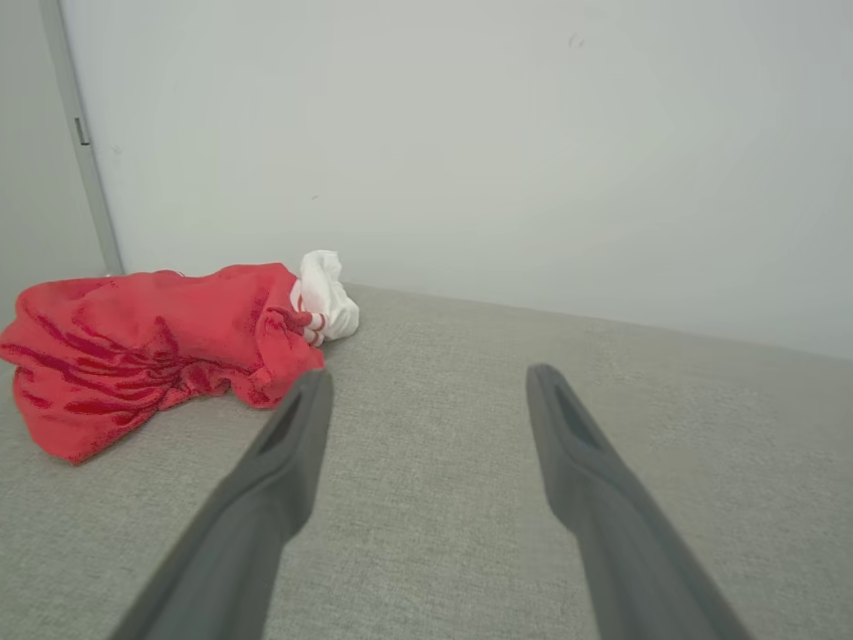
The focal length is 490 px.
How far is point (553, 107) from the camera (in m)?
0.578
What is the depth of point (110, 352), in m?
0.295
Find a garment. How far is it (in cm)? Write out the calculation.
Position in the image: (131, 343)
Edge pixels: (13, 387), (292, 306)
Apparent size = sqrt((292 - 13)^2 + (387 - 306)^2) = 291 px
Physical size ≈ 16.7 cm
Depth = focal length * physical size / apparent size = 490 * 16.7 / 291 = 28.1 cm
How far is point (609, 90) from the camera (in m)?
0.560
